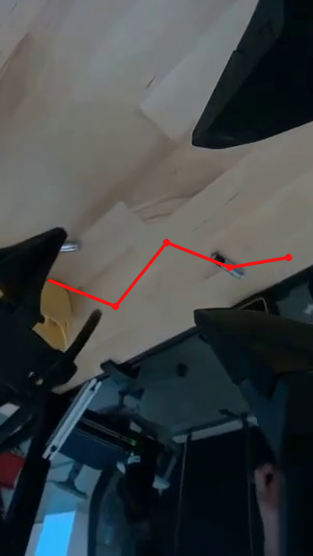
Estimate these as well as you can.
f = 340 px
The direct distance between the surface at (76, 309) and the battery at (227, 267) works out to 20.9 cm.
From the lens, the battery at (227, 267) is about 37.4 cm away.
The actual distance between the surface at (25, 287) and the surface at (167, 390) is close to 215.4 cm.
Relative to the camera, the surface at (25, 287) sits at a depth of 25.4 cm.
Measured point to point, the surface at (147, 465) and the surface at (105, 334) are 39.3 cm apart.
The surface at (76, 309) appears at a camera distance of 45.2 cm.
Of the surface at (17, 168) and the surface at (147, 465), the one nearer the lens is the surface at (17, 168).
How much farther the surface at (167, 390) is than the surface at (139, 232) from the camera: 191.5 cm.
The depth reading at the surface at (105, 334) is 48.6 cm.
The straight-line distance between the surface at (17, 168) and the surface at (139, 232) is 13.4 cm.
